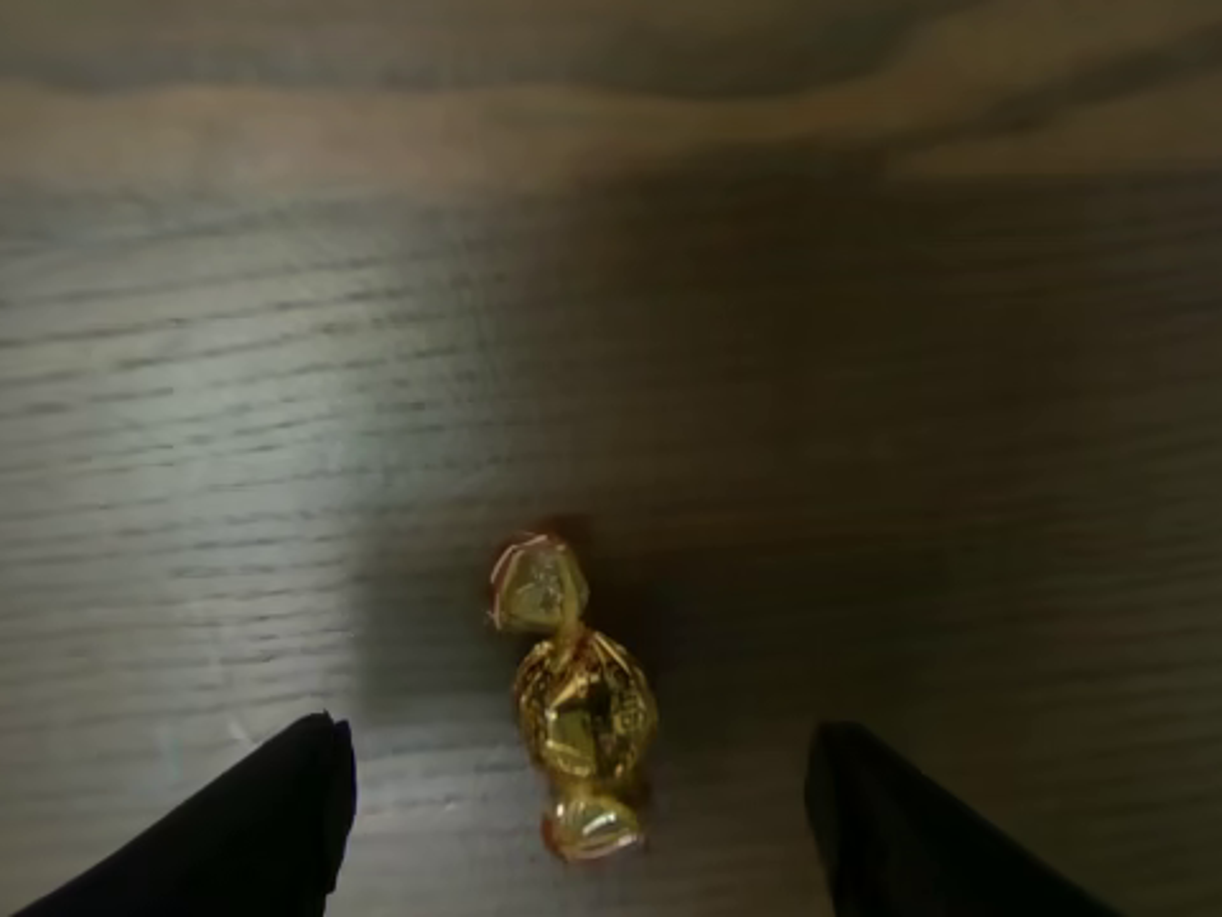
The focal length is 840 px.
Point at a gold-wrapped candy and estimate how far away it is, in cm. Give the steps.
Location: (576, 701)
Edges: (539, 531), (620, 849)
Size in pixels = √((620 - 539)² + (849 - 531)²) = 328 px
Physical size ≈ 4.9 cm
Depth = focal length · physical size / size in pixels = 840 · 4.9 / 328 = 12.5 cm
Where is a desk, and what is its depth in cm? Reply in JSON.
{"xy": [1057, 383], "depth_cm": 13.8}
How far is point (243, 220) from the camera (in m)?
0.12
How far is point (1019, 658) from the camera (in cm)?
14.5
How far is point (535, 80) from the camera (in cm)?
12.4
